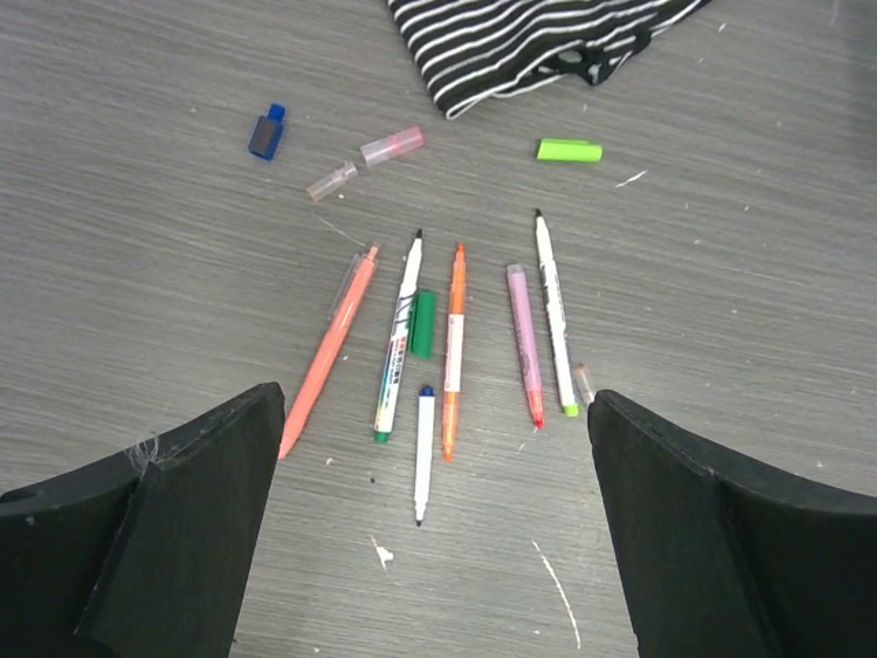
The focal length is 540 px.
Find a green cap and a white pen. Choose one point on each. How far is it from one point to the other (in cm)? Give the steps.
Green cap: at (552, 150), depth ≈ 33.9 cm
White pen: at (543, 240), depth ≈ 34.3 cm
Offset in the image plane ≈ 5.7 cm
Depth offset = 34.3 − 33.9 = 0.4 cm
Total distance = √(offset in the image plane² + depth offset²) = √(5.7² + 0.4²) = 5.7 cm
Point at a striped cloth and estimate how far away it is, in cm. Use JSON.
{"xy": [476, 48], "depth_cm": 32.7}
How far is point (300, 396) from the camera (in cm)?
32.8
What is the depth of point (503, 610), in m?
0.35
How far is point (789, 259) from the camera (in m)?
0.36
